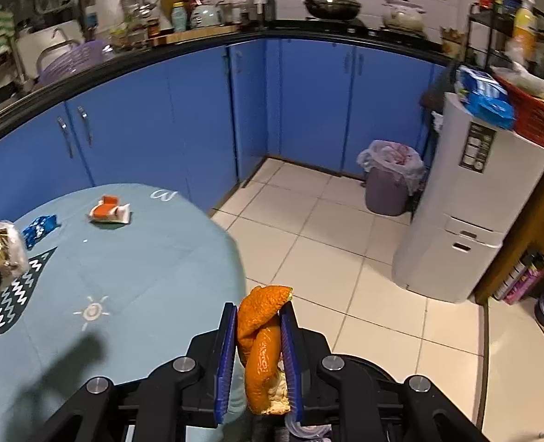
What's the range from the camera to the surface at (181, 237)? Report lengths in mm. Answer: about 357 millimeters
I need to know which is nearer the camera, the surface at (371, 267) or the surface at (348, 392). Answer: the surface at (348, 392)
Now find how far the surface at (430, 81) is from the surface at (137, 231). Report lengths in mm. Answer: about 1317 millimeters
From where this photo was taken, how far away is the surface at (442, 357)? Report lengths in mm. Answer: about 772 millimeters
How far from the camera would you say the surface at (430, 81) is? Report lengths in mm. Answer: about 1044 millimeters
In terms of distance to the camera, which is greater: the surface at (371, 79) or the surface at (137, 231)? Answer: the surface at (371, 79)
Could you work out the distance between the surface at (348, 392) and the surface at (181, 237)? Report lengths in mm. Answer: about 328 millimeters
Between the surface at (371, 79) and the surface at (442, 357), how far is it? Report lengths in mm. Answer: about 1202 millimeters
